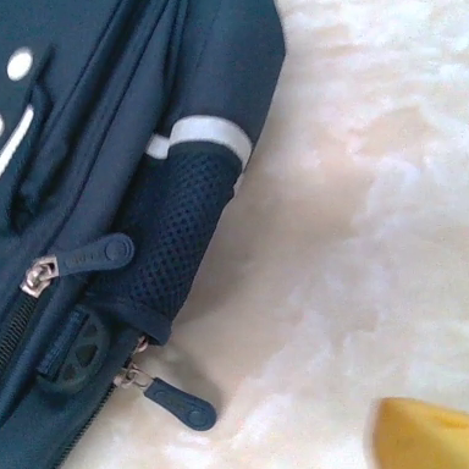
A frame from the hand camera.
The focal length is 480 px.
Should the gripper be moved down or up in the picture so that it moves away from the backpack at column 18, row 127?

Down

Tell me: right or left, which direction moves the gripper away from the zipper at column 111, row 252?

Right

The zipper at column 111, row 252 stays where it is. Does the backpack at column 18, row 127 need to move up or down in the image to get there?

Down

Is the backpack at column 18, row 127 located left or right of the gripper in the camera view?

Left

